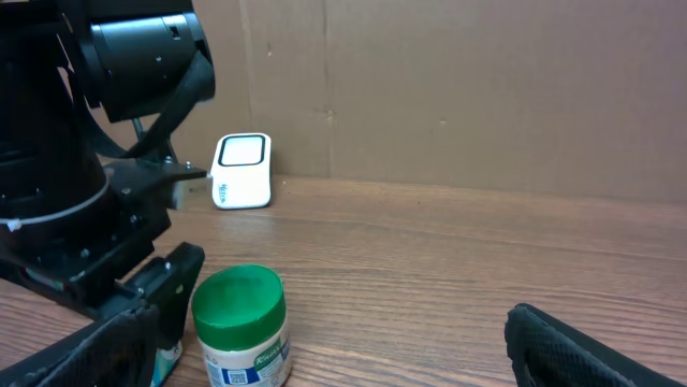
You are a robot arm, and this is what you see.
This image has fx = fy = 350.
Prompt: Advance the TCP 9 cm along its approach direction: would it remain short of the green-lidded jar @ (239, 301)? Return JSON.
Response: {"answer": true}

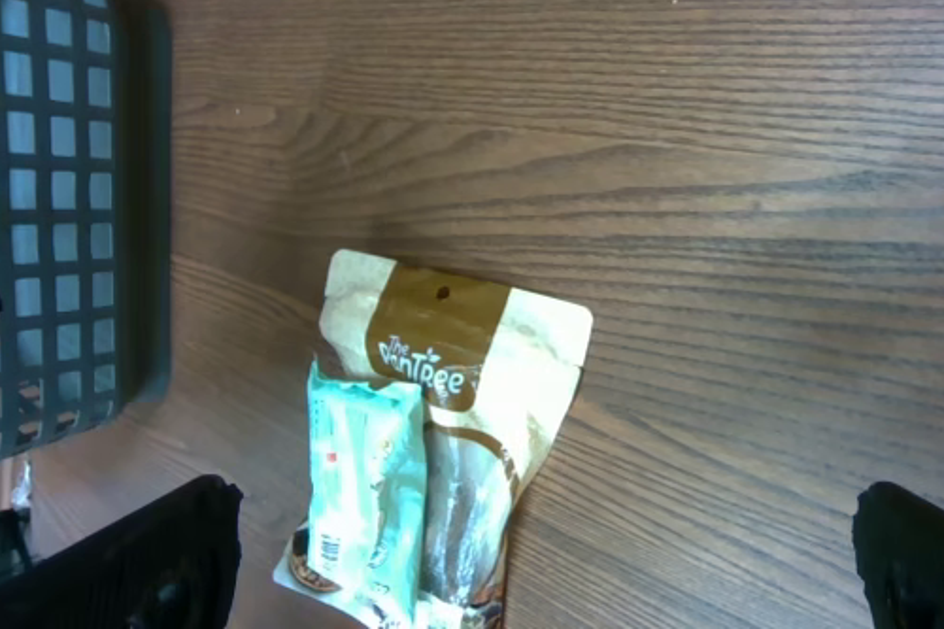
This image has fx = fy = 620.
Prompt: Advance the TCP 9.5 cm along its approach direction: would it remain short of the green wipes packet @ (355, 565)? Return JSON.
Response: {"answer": true}

